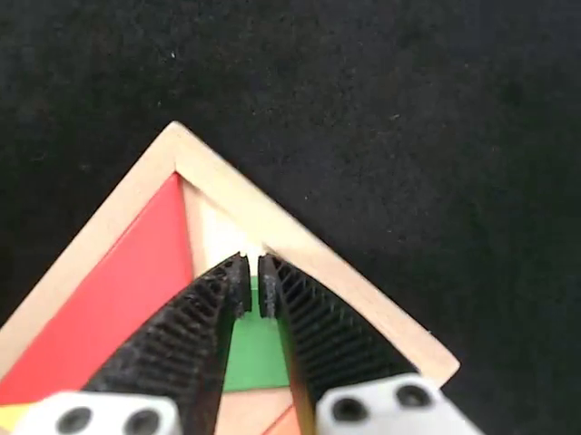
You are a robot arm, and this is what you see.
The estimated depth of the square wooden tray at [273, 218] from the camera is 133mm.
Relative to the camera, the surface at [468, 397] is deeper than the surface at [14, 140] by 29mm.
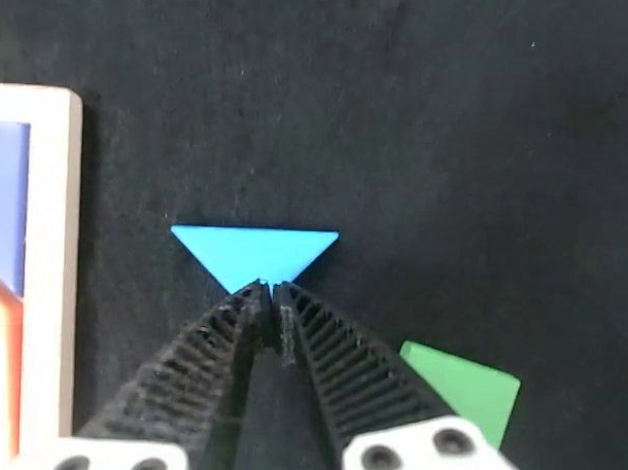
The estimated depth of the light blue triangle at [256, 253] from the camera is 137mm.
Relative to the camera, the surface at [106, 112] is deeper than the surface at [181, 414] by 55mm.
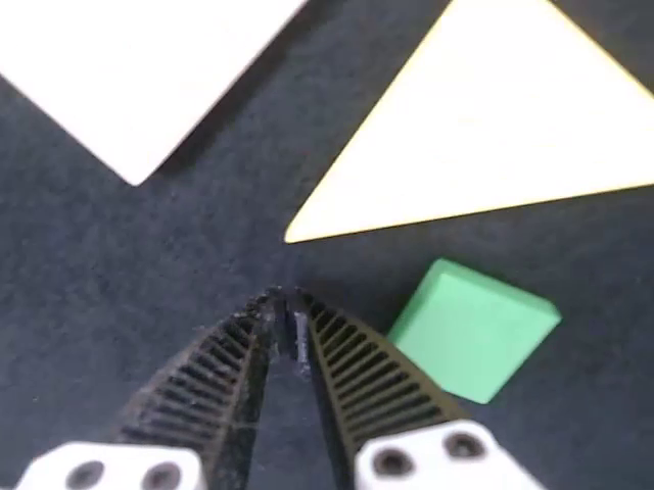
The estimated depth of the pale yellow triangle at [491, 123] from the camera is 106mm.
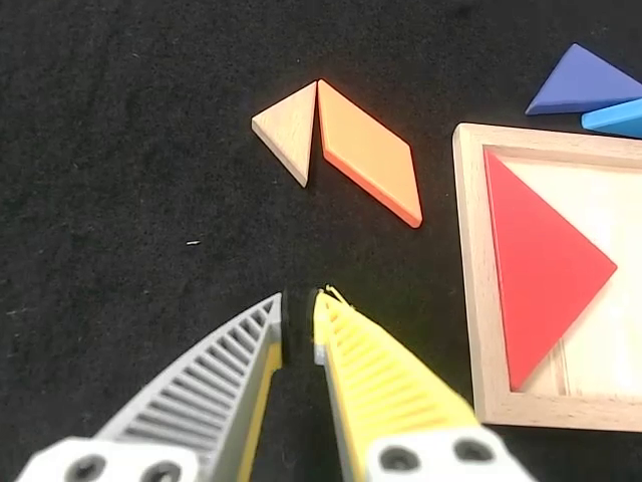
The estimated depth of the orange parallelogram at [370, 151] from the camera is 185mm.
